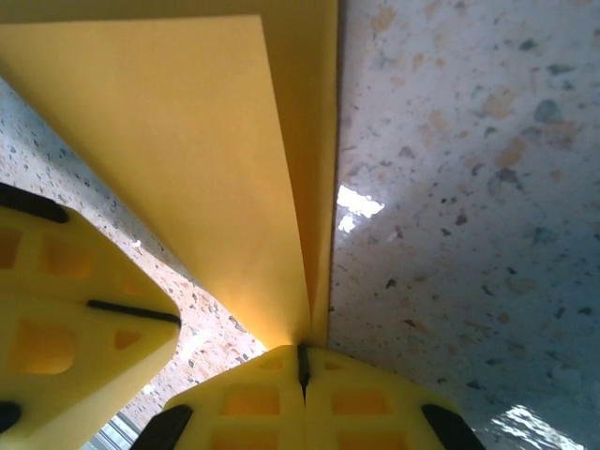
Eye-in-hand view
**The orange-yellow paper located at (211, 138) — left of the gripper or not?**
Yes.

